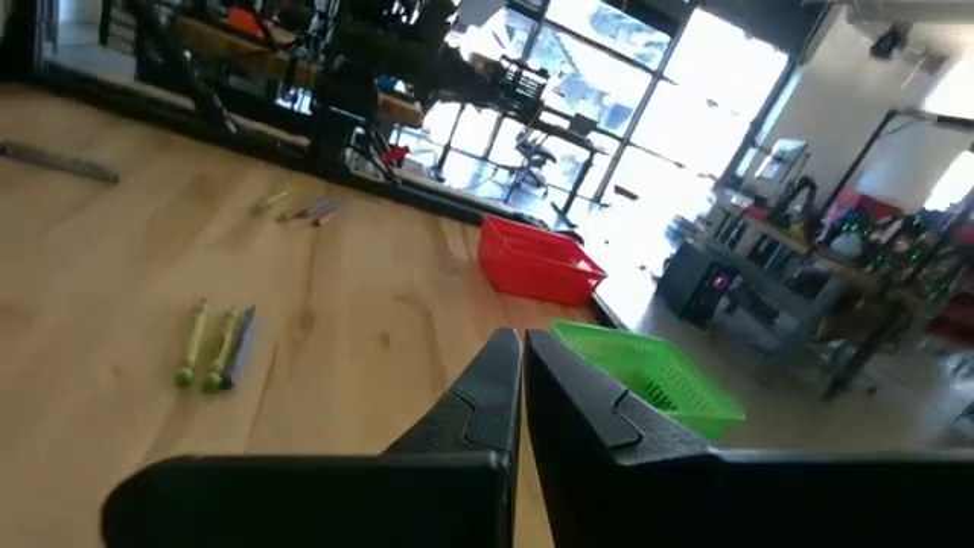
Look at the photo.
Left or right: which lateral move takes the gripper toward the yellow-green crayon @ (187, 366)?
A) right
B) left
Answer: B
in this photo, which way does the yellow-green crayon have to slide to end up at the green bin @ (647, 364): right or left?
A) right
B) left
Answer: A
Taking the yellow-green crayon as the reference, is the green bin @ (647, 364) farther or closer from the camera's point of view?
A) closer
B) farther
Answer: B
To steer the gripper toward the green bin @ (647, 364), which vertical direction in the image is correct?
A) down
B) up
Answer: A
